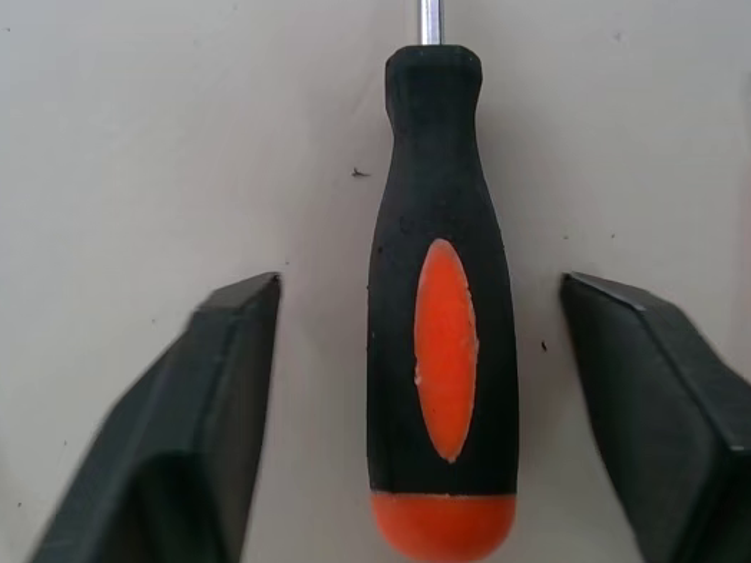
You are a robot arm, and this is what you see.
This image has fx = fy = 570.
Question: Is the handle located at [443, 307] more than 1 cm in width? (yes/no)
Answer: Yes.

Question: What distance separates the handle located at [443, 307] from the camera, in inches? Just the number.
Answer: 3.2

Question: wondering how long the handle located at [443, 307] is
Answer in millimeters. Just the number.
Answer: 81

